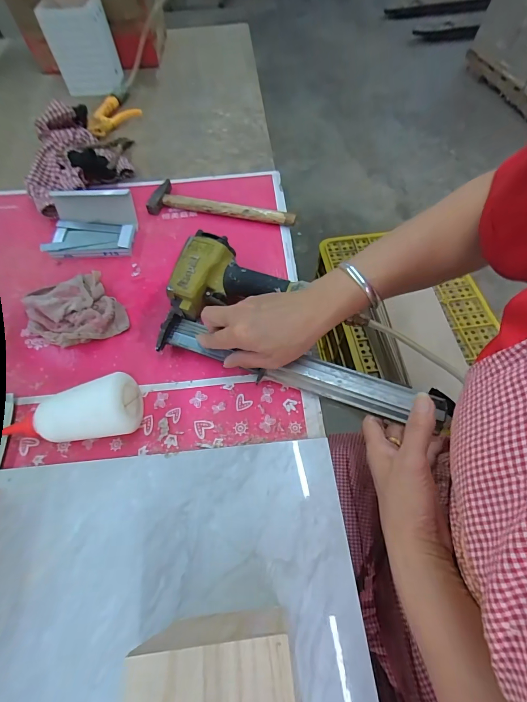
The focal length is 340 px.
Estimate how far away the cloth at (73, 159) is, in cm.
59.5
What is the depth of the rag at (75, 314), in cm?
45.7
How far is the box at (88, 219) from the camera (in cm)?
52.3
